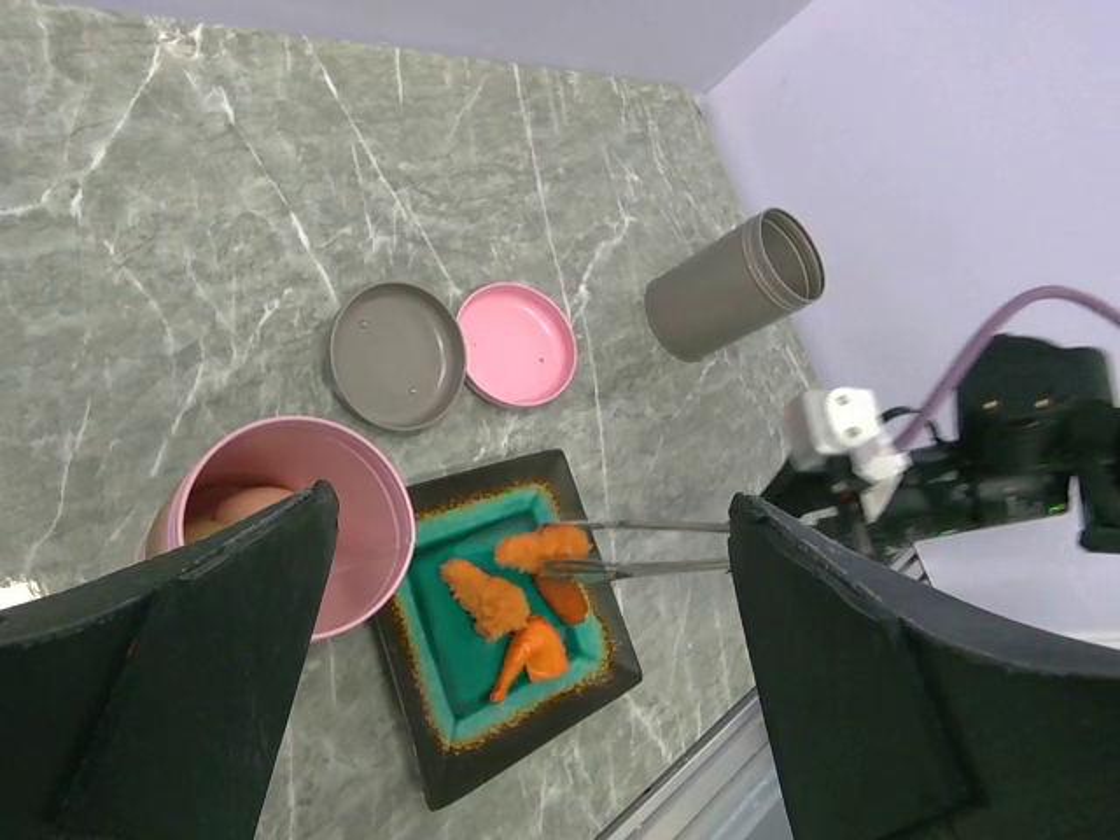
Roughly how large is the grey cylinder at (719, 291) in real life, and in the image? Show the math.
True size: about 18.3 cm
Opposite edges: (652, 325), (813, 244)
Apparent size = sqrt((813 - 652)^2 + (325 - 244)^2) = 180 px
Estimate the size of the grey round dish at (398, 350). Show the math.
True size: about 11.1 cm
Opposite edges: (397, 284), (397, 429)
Apparent size = 429 - 284 = 145 px
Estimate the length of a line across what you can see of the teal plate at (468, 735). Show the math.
True size: about 20.5 cm
Opposite edges: (448, 478), (537, 746)
Apparent size = sqrt((537 - 448)^2 + (746 - 478)^2) = 282 px
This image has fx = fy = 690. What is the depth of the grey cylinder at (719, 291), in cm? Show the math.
Depth = focal length * true size / apparent size = 690 * 18.3 / 180 = 70.2 cm
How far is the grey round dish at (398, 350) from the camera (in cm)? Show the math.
Depth = focal length * true size / apparent size = 690 * 11.1 / 145 = 52.8 cm
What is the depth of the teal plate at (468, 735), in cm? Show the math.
Depth = focal length * true size / apparent size = 690 * 20.5 / 282 = 50.2 cm
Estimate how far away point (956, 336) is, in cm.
84.2
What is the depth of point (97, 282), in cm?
43.1
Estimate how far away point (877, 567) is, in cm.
10.1
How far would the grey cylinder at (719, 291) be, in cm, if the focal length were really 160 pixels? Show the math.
Depth = focal length * true size / apparent size = 160 * 18.3 / 180 = 16.3 cm
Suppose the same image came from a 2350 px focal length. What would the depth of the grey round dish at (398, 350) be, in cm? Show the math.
Depth = focal length * true size / apparent size = 2350 * 11.1 / 145 = 179.9 cm
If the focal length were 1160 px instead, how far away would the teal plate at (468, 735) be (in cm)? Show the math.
Depth = focal length * true size / apparent size = 1160 * 20.5 / 282 = 84.3 cm
